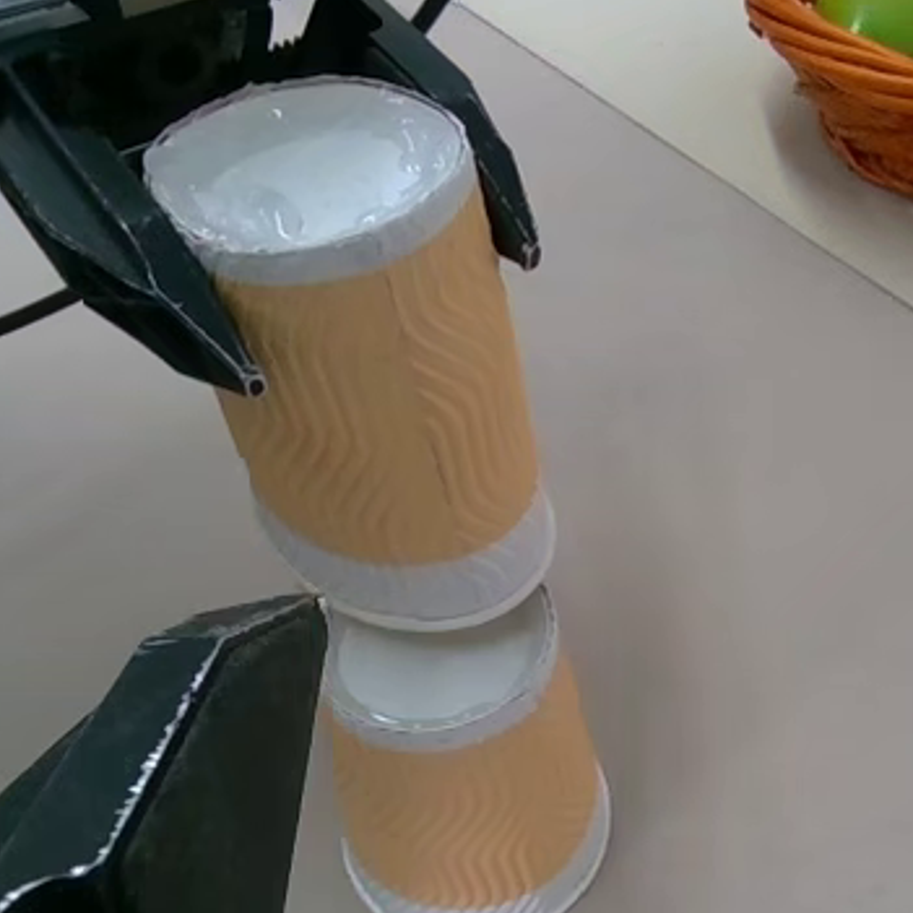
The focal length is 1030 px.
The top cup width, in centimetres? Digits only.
5.1
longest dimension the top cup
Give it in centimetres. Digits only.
9.8
